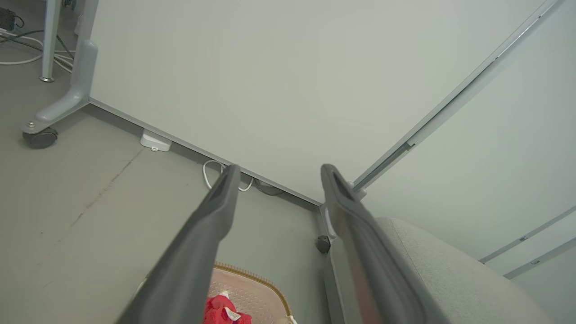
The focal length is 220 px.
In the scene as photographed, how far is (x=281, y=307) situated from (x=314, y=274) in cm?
33.9

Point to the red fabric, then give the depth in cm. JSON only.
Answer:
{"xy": [221, 311], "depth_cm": 38.0}

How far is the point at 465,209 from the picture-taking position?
1.047m

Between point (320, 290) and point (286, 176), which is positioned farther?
point (286, 176)

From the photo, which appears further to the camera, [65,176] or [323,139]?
[323,139]

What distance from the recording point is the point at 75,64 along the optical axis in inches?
22.41

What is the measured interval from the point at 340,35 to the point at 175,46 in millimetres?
441

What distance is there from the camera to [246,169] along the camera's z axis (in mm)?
820

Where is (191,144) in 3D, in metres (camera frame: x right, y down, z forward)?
(-0.333, -0.039, 0.751)

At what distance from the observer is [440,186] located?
944 millimetres

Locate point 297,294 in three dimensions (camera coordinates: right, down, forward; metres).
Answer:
(0.026, 0.426, 0.664)

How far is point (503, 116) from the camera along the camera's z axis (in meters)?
0.749

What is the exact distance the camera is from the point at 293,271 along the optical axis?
0.719 m

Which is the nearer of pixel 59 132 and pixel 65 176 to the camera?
pixel 65 176

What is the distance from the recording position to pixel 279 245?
0.759 metres

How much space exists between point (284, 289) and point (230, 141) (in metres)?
0.497

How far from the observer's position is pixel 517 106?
0.728 m

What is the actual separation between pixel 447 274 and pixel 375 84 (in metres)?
0.540
